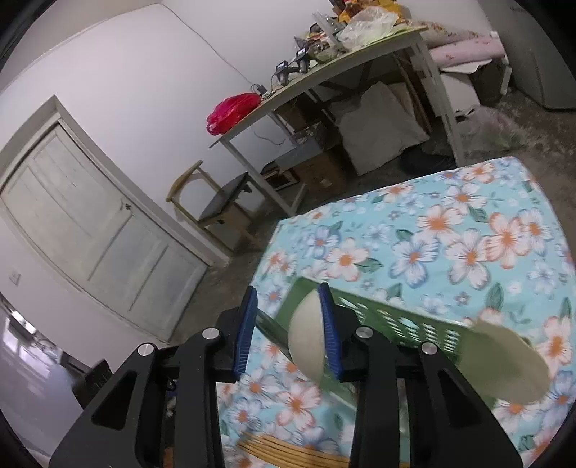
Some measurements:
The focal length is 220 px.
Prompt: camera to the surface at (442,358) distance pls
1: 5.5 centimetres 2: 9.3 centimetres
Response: 1: 5.5 centimetres

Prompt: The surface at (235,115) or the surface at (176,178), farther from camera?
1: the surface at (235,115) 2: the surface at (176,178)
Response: 2: the surface at (176,178)

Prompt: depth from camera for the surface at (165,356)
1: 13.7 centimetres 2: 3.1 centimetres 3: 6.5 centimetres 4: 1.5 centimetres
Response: 3: 6.5 centimetres

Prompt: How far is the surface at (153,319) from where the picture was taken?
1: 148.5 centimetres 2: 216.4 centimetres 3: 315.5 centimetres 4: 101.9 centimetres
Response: 1: 148.5 centimetres

